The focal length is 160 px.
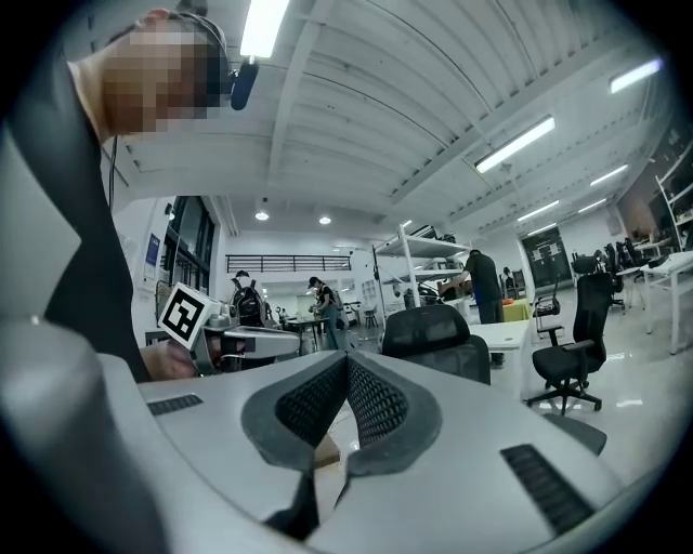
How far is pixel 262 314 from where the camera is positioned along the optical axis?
1.626m

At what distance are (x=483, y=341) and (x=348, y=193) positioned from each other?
2.329 m

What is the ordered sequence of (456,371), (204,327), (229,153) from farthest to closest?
1. (229,153)
2. (456,371)
3. (204,327)

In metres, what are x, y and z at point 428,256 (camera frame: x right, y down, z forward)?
(1.441, -0.250, 2.765)

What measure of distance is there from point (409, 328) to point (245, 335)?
0.588 meters

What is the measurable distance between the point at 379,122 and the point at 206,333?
6.820 feet

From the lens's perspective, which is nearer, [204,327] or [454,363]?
[204,327]

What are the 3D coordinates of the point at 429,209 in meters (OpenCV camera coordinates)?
(1.726, -1.311, 3.153)

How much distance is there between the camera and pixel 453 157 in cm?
158.9

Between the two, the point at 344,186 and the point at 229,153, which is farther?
the point at 344,186

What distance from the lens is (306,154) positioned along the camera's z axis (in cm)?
165.9

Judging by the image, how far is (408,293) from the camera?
1904 mm

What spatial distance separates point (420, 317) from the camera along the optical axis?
0.621 meters

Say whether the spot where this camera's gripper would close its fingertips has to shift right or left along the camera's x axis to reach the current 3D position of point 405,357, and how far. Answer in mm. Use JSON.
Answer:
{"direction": "right", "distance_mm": 240}

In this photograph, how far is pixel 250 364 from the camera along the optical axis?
190 mm

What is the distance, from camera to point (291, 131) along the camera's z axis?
1.327m

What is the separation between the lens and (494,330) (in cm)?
104.3

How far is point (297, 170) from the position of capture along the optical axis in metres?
1.883

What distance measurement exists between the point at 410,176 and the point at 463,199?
5.246 ft

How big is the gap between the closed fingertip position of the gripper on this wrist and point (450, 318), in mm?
635

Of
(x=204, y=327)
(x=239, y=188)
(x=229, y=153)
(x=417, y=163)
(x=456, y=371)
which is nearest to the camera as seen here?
(x=204, y=327)

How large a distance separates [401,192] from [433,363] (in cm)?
259.1

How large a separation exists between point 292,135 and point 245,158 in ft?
2.091

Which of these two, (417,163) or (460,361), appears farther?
(417,163)

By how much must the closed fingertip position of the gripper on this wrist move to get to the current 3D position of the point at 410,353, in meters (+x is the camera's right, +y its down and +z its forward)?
(0.261, 0.282, 0.491)

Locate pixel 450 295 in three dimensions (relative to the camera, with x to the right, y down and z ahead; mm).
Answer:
(1440, 353, 2058)

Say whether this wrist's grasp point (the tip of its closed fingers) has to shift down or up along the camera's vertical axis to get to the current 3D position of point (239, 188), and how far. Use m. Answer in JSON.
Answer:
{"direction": "up", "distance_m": 1.052}
